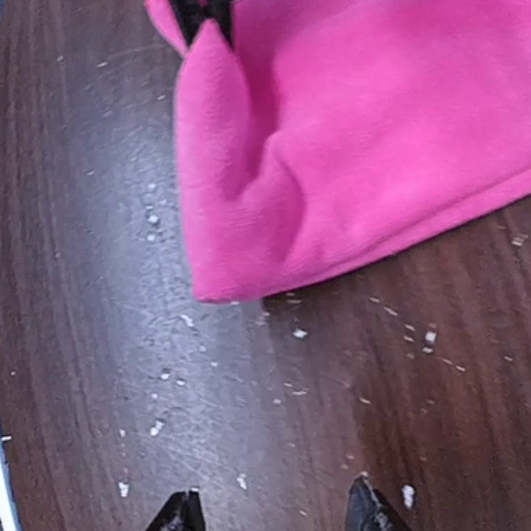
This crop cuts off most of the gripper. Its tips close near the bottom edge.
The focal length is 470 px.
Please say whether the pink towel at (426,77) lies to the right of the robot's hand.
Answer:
yes
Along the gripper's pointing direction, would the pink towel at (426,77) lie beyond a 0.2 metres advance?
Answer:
no
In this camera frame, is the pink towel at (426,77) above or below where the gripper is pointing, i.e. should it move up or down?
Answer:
up
